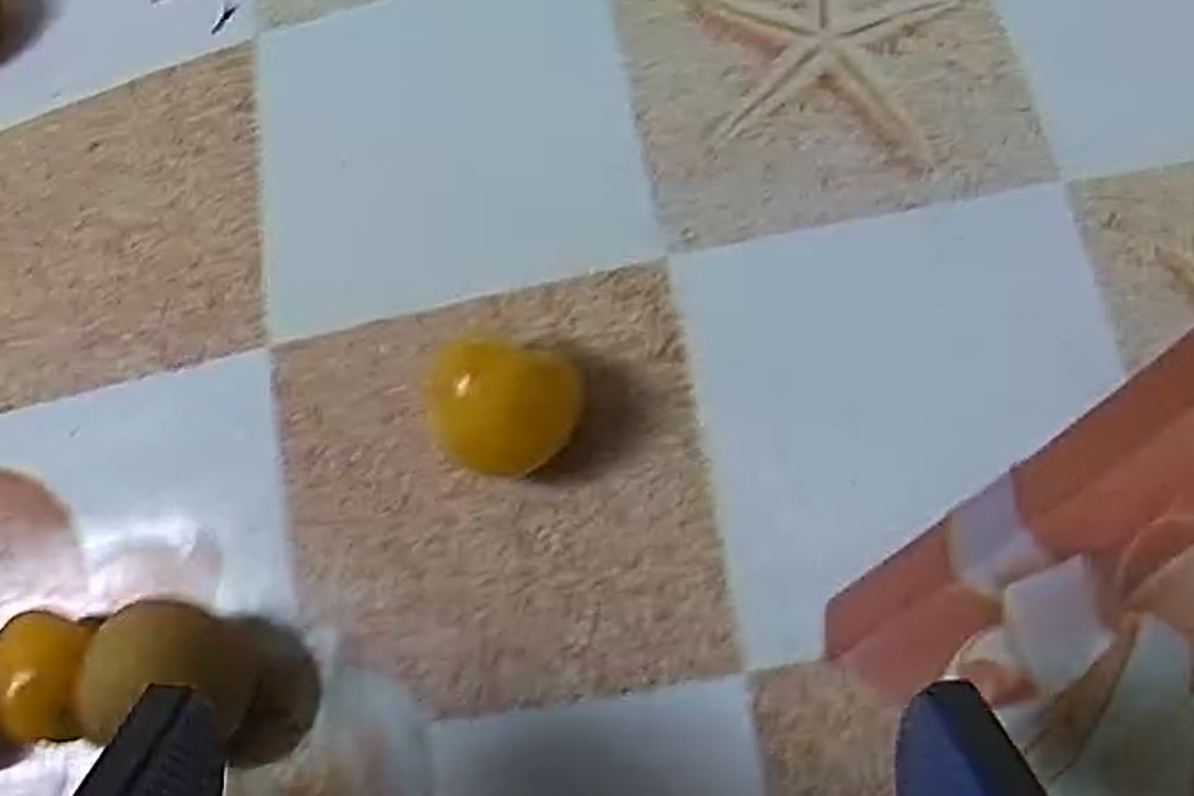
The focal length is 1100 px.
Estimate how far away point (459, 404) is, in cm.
15.0
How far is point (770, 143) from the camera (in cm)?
17.0
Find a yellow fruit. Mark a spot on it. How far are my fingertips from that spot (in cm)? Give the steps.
Where the fingertips would meet: at (566, 718), depth ≈ 12.9 cm
Yellow fruit: at (505, 404), depth ≈ 14.9 cm
Ahead = object depth − fingertip depth = 14.9 − 12.9 = 2.0 cm
Right of the fingertips ≈ -0.8 cm
Down from the fingertips ≈ -3.8 cm
Total distance = √(ahead² + right² + down²) = √(2.0² + (-0.8)² + (-3.8)²) = 4.4 cm
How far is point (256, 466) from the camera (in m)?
0.17
